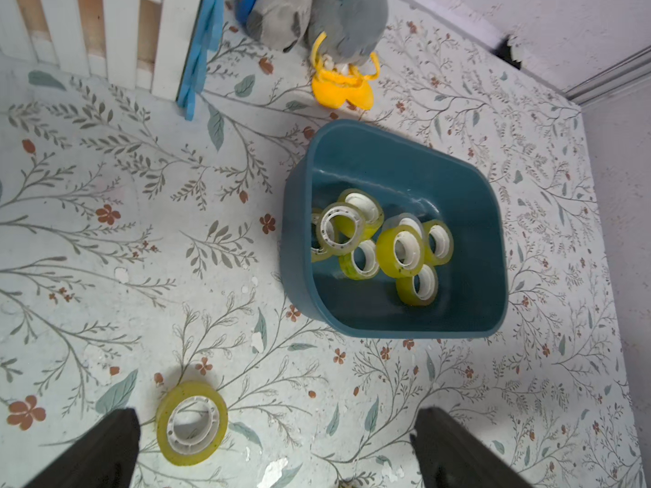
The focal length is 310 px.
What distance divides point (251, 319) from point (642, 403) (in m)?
0.78

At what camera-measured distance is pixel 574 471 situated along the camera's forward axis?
0.50 meters

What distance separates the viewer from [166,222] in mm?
234

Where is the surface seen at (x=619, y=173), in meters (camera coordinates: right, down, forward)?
(0.592, -0.134, 0.721)

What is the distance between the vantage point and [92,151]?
0.694 feet

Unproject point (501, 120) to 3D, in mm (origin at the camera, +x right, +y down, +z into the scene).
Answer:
(285, -191, 558)

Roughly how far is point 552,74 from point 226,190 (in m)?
0.76

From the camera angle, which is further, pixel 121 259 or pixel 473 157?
pixel 473 157

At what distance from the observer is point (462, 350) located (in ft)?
1.33

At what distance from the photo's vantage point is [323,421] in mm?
282

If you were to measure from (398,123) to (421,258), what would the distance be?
17.9 cm

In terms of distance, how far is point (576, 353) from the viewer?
0.56 meters

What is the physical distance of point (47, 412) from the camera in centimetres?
17.2

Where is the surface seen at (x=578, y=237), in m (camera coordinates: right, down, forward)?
(0.464, -0.010, 0.643)

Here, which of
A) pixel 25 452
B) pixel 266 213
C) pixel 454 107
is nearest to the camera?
pixel 25 452

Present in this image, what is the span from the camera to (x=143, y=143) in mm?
234

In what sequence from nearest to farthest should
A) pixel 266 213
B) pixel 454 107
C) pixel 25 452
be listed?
pixel 25 452 → pixel 266 213 → pixel 454 107

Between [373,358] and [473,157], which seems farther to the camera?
[473,157]

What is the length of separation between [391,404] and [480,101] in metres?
0.46

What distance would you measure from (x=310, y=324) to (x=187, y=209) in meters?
0.15

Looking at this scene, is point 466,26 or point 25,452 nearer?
point 25,452

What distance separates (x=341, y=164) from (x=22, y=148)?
0.852ft

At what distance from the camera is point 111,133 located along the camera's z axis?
0.22m
